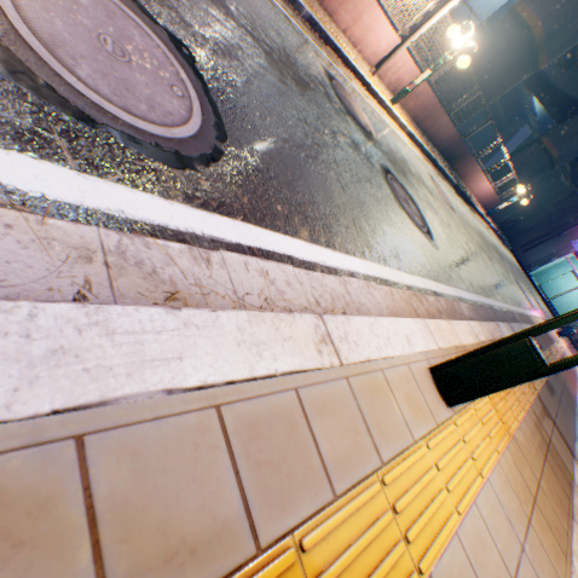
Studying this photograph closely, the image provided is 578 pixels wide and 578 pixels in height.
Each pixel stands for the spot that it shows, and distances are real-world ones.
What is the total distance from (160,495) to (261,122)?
269 centimetres

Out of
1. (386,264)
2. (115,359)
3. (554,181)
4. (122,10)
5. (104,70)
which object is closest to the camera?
(115,359)

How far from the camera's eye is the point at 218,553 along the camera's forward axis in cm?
77

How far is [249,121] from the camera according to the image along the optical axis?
269 cm

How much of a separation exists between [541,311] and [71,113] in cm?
2320

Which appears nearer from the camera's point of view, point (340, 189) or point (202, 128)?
point (202, 128)

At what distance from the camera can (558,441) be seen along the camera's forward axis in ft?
14.0

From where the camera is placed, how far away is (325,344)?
5.00 ft

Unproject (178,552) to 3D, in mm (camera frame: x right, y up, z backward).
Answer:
(-208, -490, -714)

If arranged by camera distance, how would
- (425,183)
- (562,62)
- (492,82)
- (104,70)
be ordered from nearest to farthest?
(104,70) < (425,183) < (492,82) < (562,62)

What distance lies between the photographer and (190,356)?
3.16 feet

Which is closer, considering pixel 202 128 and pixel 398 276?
pixel 202 128

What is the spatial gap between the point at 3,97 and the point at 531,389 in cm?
536

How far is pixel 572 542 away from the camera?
2.79m

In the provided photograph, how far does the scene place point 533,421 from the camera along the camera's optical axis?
3.86 m

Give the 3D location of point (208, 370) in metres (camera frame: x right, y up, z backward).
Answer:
(-0.21, -0.21, -0.99)

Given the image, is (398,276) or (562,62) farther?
(562,62)

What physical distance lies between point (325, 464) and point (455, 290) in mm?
4748

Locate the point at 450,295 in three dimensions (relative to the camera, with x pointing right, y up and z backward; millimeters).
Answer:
(1993, -81, -4973)

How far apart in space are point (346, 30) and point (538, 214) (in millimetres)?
28507

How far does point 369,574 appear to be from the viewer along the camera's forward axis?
1.07 metres

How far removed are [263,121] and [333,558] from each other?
2739 mm

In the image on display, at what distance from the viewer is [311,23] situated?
727cm
